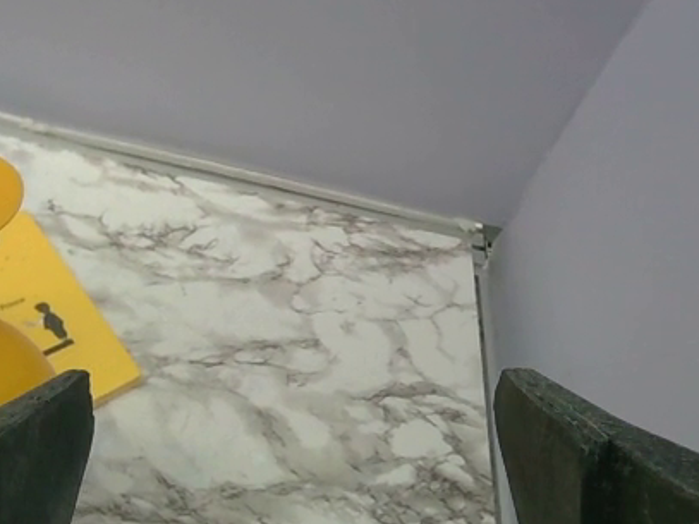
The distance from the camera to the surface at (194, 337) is 61.8 cm.
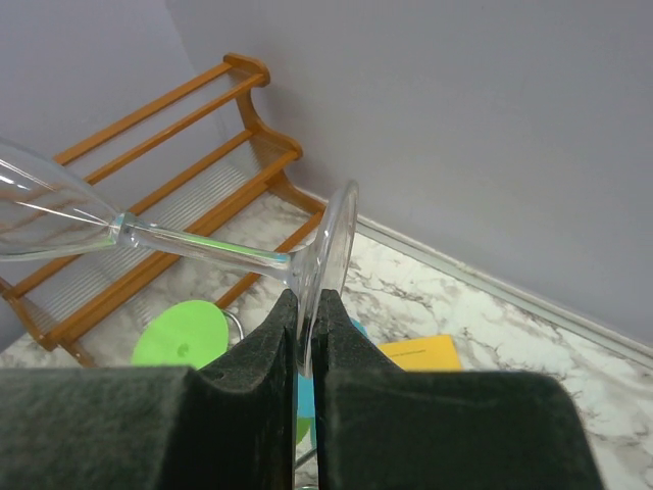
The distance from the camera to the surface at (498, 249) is 64.2 cm.
